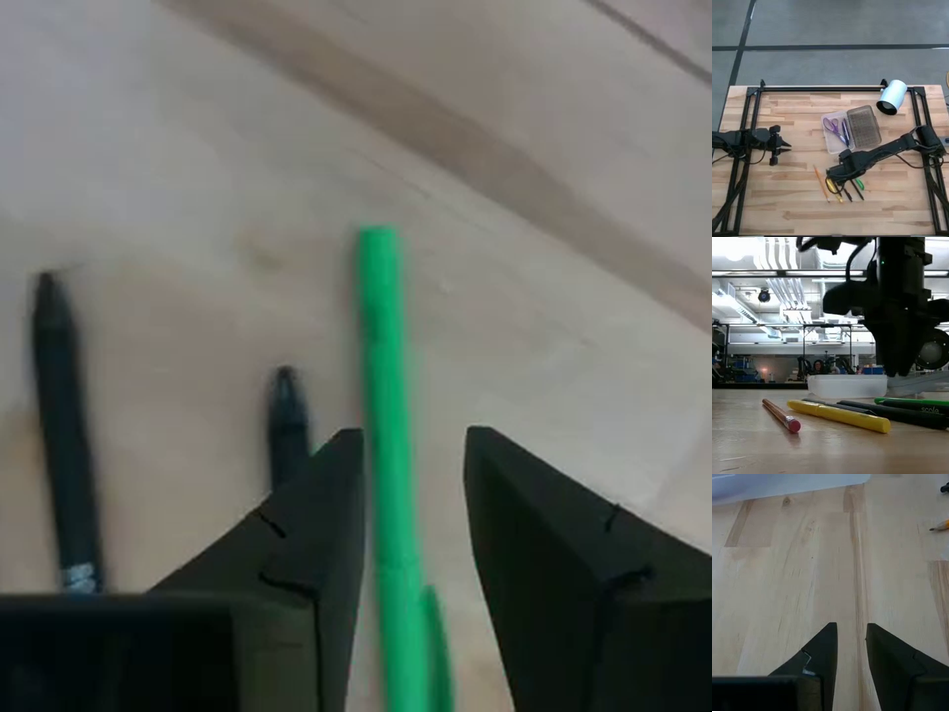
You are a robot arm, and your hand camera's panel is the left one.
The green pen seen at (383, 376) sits 143 millimeters from the camera.
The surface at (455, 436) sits 149 millimeters from the camera.
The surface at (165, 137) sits 131 millimeters from the camera.
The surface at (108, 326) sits 139 millimeters from the camera.
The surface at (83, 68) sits 128 millimeters from the camera.
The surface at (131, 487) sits 147 millimeters from the camera.
